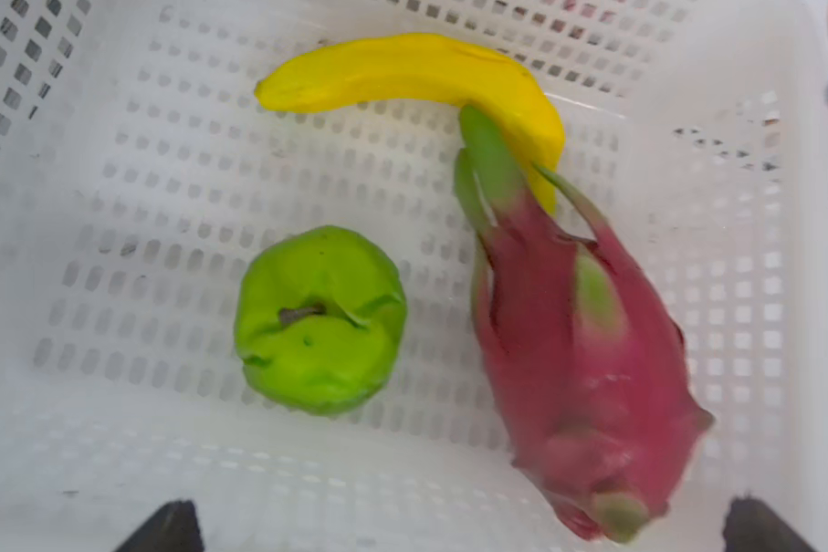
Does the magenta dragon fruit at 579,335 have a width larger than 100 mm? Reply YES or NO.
NO

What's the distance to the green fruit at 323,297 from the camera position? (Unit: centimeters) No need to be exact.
Approx. 23 cm

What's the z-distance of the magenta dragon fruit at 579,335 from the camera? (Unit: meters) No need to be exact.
Approx. 0.22 m

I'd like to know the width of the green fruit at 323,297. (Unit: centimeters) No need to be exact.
Approx. 6 cm

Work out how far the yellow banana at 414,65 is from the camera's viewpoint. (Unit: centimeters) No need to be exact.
Approx. 30 cm

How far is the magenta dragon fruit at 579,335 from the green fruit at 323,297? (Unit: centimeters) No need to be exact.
Approx. 9 cm

